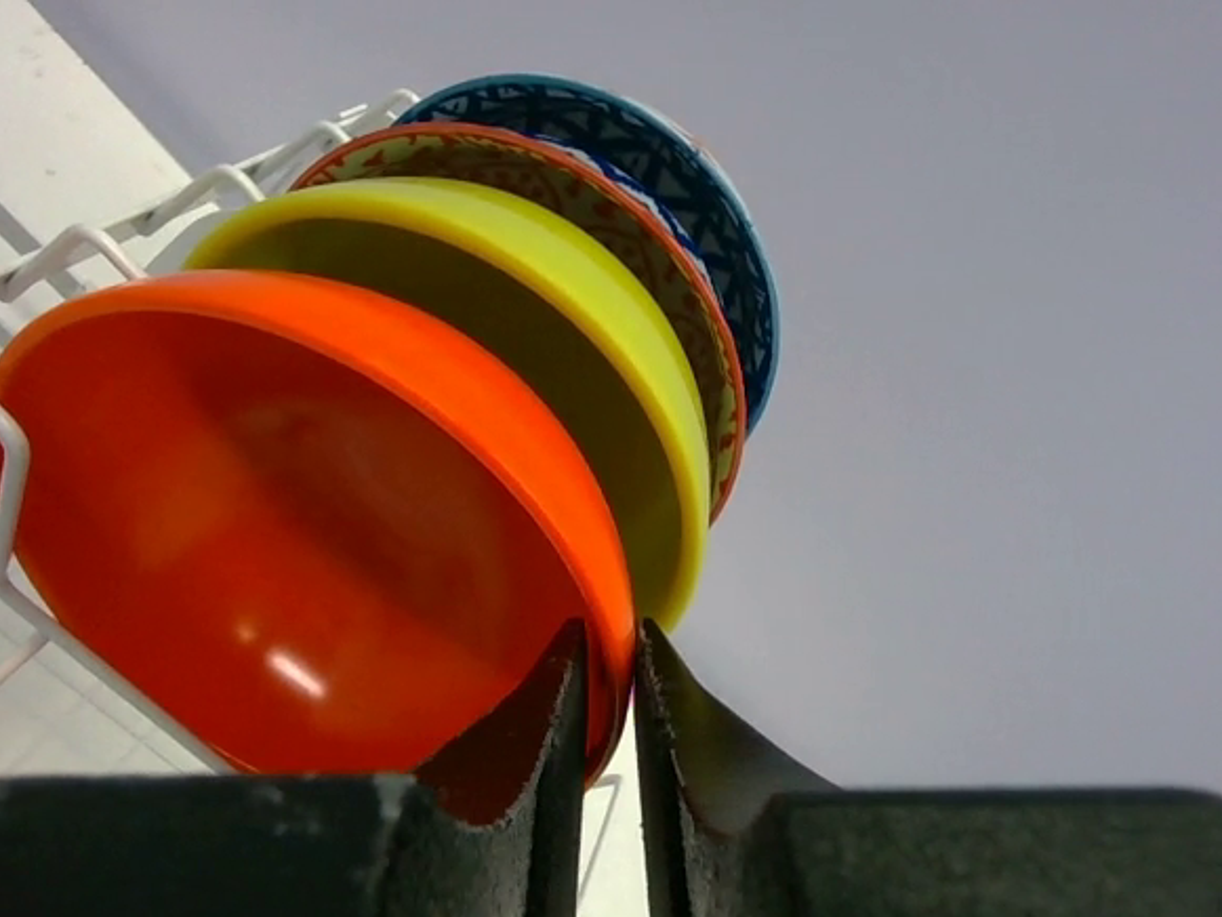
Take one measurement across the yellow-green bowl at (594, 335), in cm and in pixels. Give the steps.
Physical span ≈ 8.3 cm
Edge pixels: (308, 189), (707, 495)
Span in pixels = √((707 − 308)² + (495 − 189)²) = 503 px
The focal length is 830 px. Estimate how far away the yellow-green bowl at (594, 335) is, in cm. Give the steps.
Depth = focal length × physical span / span in pixels = 830 × 8.3 / 503 = 13.7 cm
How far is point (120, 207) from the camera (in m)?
0.448
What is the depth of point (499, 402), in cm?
12.0
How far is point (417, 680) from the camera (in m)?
0.186
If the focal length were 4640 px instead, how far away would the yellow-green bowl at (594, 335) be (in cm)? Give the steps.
Depth = focal length × physical span / span in pixels = 4640 × 8.3 / 503 = 76.6 cm
